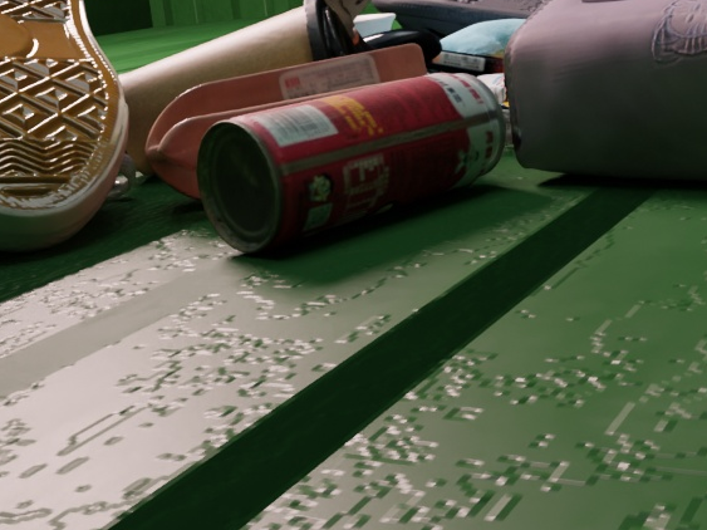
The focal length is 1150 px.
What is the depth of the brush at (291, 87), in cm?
56.4
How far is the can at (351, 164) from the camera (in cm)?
48.8
